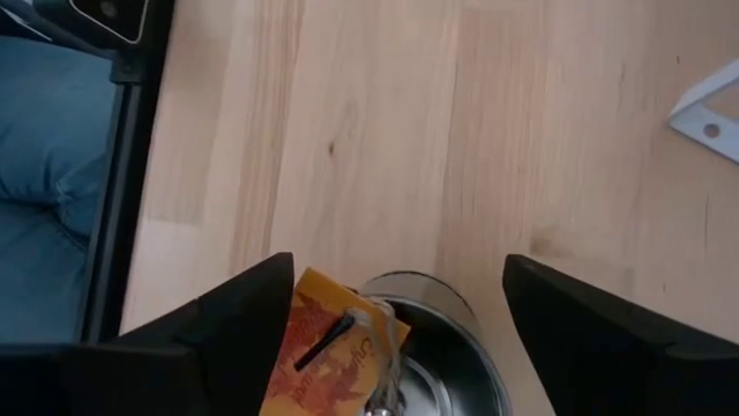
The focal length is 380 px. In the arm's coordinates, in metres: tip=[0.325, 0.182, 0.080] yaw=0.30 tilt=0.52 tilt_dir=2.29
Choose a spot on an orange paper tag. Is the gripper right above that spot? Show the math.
Orange paper tag: pixel (327, 391)
Going straight down, the gripper lands at: (426, 261)
Error right in the image ≈ -0.018 m
Error up in the image ≈ -0.030 m
Image right, in the arm's axes = (cos(yaw), sin(yaw)) = (cos(0.30), sin(0.30)) = (0.955, 0.296)
Image up, in the arm's axes = (-sin(yaw), cos(yaw)) = (-0.296, 0.955)
Move = error right × image right + error up × image up = -0.018 × (0.955, 0.296) + (-0.030) × (-0.296, 0.955) = (-0.008, -0.034) m
New position = tip + move = (0.325, 0.182) + (-0.008, -0.034) = (0.317, 0.148) m
Length of the move = √((-0.008)² + (-0.034)²) = 0.035 m
Lined up (within 0.02 m)? 0.035 ≥ 0.02, so no
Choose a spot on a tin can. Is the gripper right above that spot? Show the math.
Tin can: pixel (450, 380)
Going straight down, the gripper lands at: (426, 261)
Error right in the image ≈ 0.013 m
Error up in the image ≈ -0.030 m
Image right, in the arm's axes = (cos(yaw), sin(yaw)) = (cos(0.30), sin(0.30)) = (0.955, 0.296)
Image up, in the arm's axes = (-sin(yaw), cos(yaw)) = (-0.296, 0.955)
Move = error right × image right + error up × image up = 0.013 × (0.955, 0.296) + (-0.030) × (-0.296, 0.955) = (0.021, -0.025) m
New position = tip + move = (0.325, 0.182) + (0.021, -0.025) = (0.346, 0.157) m
Length of the move = √(0.021² + (-0.025)²) = 0.033 m
Lined up (within 0.02 m)? 0.033 ≥ 0.02, so no
